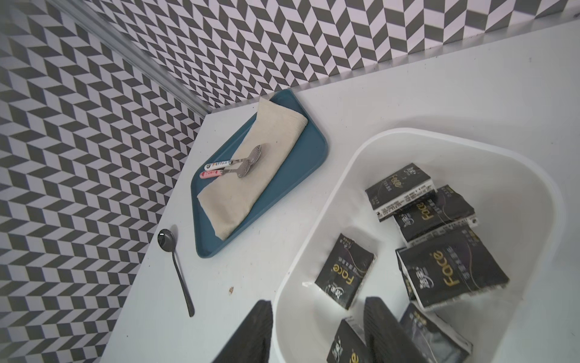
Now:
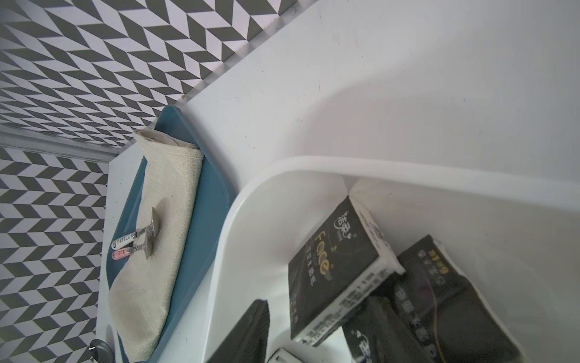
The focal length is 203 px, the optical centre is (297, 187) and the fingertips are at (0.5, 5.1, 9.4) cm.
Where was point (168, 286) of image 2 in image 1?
[256, 195]
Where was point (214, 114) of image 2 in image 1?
[319, 103]
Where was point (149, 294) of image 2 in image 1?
[234, 200]
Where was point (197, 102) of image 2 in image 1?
[306, 93]
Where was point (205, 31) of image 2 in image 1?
[330, 57]
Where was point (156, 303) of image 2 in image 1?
[242, 204]
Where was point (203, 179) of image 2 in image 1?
[302, 136]
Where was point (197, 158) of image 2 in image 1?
[304, 123]
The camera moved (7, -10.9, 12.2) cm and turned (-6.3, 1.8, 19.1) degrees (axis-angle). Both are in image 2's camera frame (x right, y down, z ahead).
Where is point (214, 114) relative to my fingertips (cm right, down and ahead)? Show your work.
Match in image 1: (319, 103)
Lens distortion: small
Without the rotation = (319, 103) rotated by (6.3, -1.8, -19.1) degrees = (280, 74)
Parallax in x = 280 - 214 = 66 px
Pixels from centre = 280 - 297 = -17 px
Depth = (focal length × move right - pixels from centre × move ahead) / parallax = (203 × 7 - (-17) × 12.2) / 66 = (1421 - (-207.4)) / 66 = 1628.4 / 66 = 24.7 cm
Right of the camera ≈ -10.1 cm
Down from the camera ≈ -8.3 cm
Offset = (right, down, depth) - fingertips = (-10.1, -8.3, 24.7) - (0.5, 5.1, 9.4) = (-10.6, -13.4, 15.3) cm
Would the fingertips close on that exact spot? no
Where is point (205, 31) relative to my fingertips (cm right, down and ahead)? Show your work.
Match in image 1: (330, 57)
Lens distortion: small, but non-square pixels can throw off triangulation
Depth by eye ≈ 19.7 cm
Right of the camera ≈ -9.0 cm
Down from the camera ≈ -14.1 cm
Offset = (right, down, depth) - fingertips = (-9.0, -14.1, 19.7) - (0.5, 5.1, 9.4) = (-9.5, -19.2, 10.3) cm
Would the fingertips close on that exact spot? no
